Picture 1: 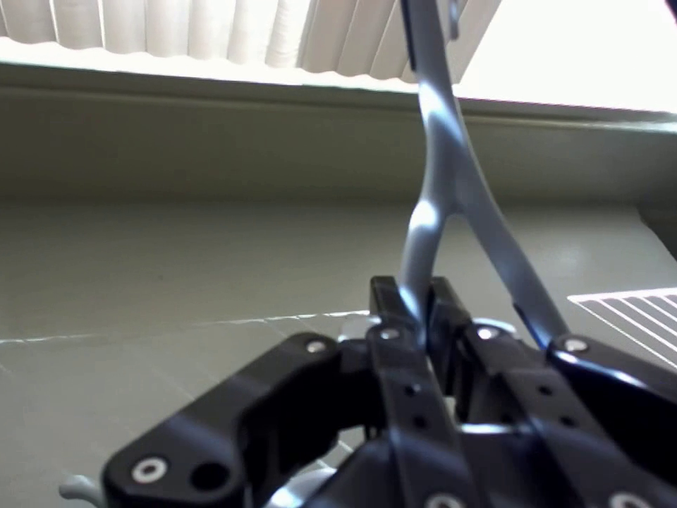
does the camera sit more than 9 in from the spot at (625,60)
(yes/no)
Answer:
yes
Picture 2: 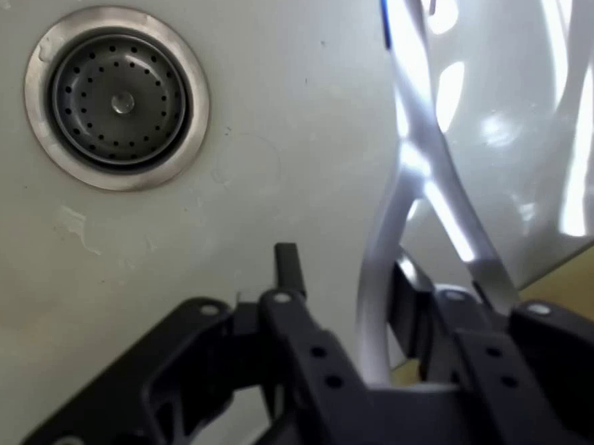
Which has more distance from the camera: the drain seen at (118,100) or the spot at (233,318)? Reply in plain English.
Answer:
The more distant is the drain seen at (118,100).
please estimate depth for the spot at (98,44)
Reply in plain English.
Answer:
Its depth is about 11.1 in.
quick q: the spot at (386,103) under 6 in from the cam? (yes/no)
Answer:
no
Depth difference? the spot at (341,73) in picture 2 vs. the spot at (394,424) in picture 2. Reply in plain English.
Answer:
8.4 in, approximately.
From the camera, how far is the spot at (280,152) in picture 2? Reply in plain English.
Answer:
12.2 in, roughly.
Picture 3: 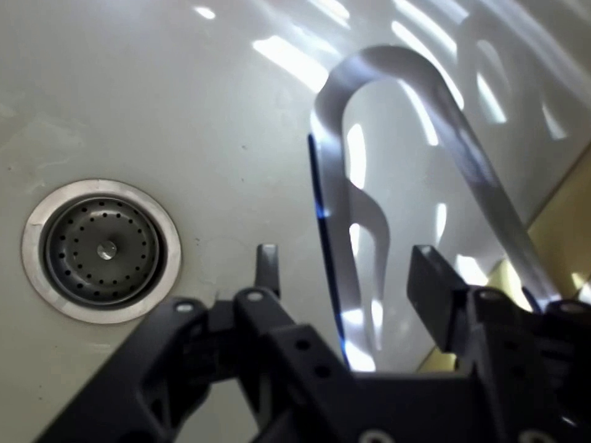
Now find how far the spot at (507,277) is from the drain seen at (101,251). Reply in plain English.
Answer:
It comes to 10.3 in.
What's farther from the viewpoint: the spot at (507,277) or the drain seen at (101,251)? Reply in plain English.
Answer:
the drain seen at (101,251)
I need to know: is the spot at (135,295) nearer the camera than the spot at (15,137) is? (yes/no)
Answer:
no
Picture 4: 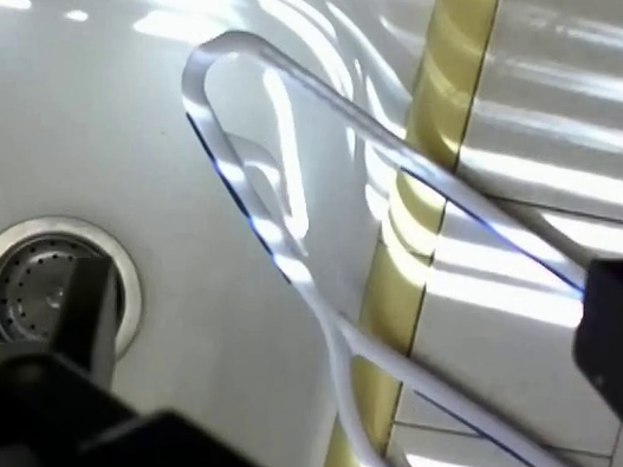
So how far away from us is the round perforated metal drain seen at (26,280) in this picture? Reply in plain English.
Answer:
Estimated at 21.2 in.
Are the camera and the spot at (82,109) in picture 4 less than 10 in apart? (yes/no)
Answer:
no
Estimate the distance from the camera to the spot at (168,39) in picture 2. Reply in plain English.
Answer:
11.2 in from the camera.
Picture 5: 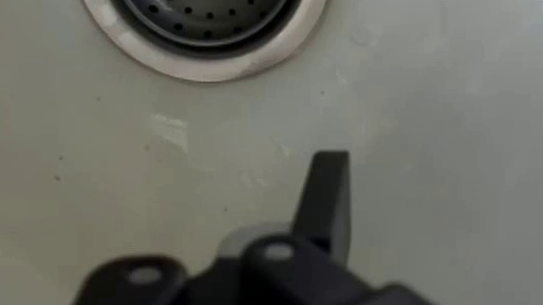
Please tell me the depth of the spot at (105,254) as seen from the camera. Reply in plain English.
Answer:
Maybe 14.9 in.
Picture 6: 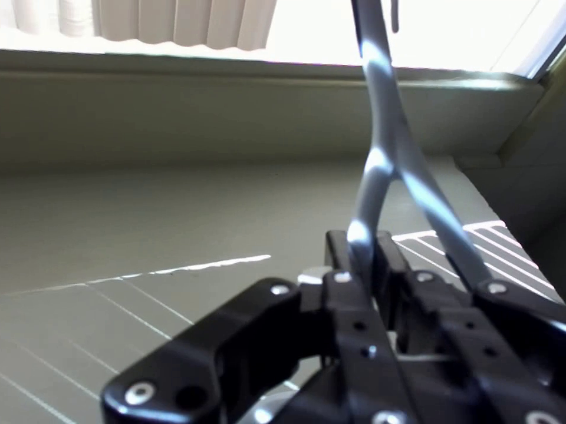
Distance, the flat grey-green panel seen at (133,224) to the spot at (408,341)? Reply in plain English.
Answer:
Looks like 8.8 in.
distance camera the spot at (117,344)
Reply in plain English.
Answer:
It's about 9.6 in away.
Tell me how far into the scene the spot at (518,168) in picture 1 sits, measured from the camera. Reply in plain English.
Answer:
Its depth is about 16.2 in.
